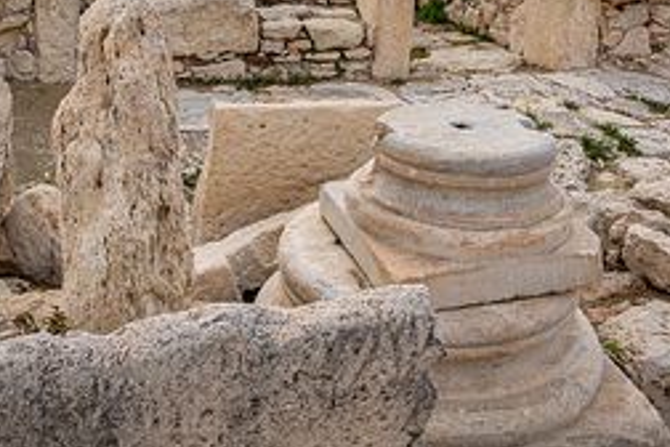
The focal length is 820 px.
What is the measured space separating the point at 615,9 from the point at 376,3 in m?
2.24

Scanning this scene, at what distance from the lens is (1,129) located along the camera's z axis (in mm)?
2884

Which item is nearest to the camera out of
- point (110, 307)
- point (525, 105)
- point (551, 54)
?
point (110, 307)

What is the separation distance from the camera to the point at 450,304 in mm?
2497

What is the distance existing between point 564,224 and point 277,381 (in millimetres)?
1476

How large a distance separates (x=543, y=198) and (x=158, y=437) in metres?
1.62

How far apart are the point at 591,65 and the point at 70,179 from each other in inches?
235

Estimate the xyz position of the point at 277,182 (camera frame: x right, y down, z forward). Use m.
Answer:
(-0.26, -0.19, 3.66)

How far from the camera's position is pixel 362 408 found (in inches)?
59.5

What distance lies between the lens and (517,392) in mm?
2574

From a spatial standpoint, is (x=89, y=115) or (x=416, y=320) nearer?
(x=416, y=320)

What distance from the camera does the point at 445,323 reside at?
247 cm

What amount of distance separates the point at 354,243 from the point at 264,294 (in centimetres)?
40

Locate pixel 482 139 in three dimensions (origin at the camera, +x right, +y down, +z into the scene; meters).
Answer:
(0.47, -0.27, 2.63)

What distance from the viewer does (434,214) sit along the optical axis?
257cm

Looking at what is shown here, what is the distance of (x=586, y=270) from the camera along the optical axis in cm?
264

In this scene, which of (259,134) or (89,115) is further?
(259,134)

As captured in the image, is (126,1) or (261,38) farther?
(261,38)

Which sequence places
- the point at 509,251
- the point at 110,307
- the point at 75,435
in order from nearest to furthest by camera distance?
the point at 75,435 < the point at 110,307 < the point at 509,251

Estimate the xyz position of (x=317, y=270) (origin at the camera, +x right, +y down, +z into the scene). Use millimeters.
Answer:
(-61, 142, 2702)

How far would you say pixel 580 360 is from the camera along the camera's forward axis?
273 centimetres

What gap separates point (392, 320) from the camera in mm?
1519

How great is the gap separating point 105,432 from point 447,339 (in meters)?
1.29
